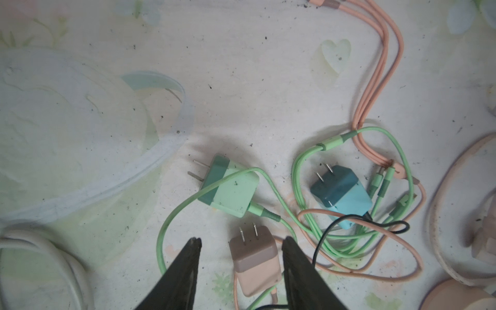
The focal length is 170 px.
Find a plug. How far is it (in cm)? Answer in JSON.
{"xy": [252, 247], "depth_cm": 15.5}
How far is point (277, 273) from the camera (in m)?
0.16
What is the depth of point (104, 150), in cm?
16.0
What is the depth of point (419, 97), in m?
0.20
